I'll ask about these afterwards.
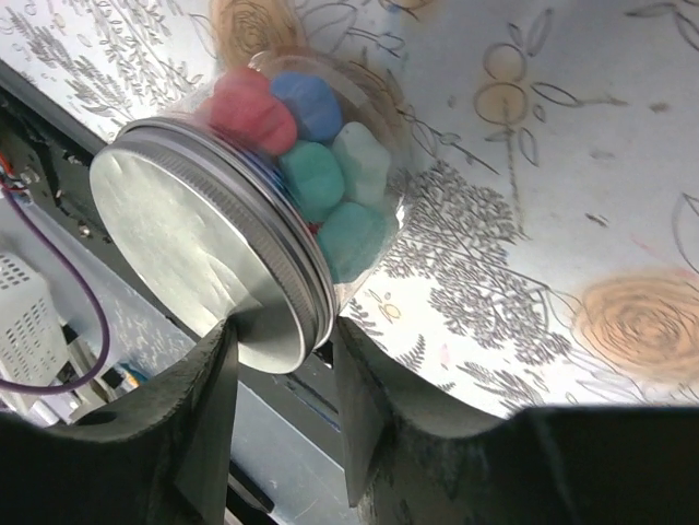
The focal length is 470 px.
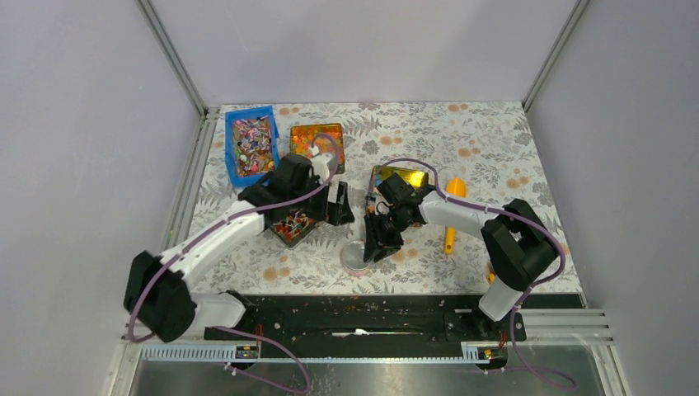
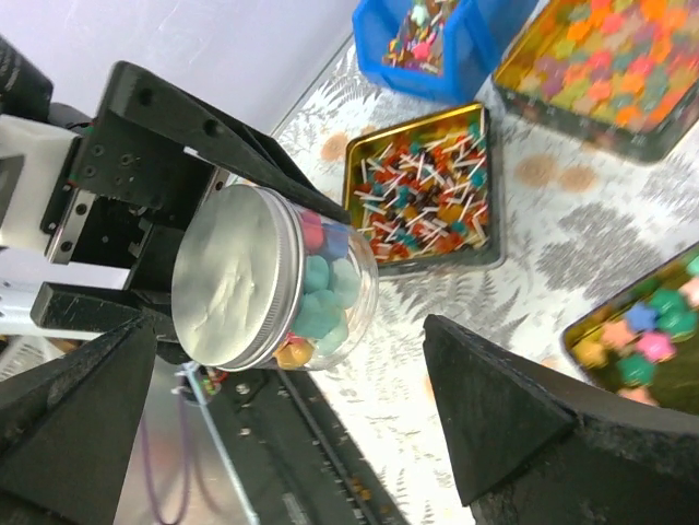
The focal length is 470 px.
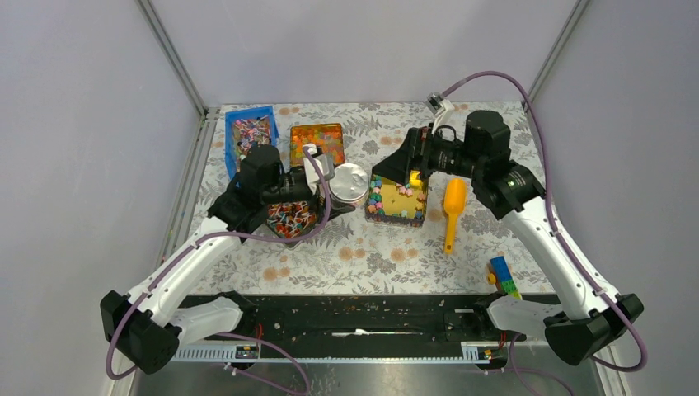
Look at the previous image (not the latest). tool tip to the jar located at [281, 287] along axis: 1.2 inches
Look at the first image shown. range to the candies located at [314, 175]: 4.8 inches
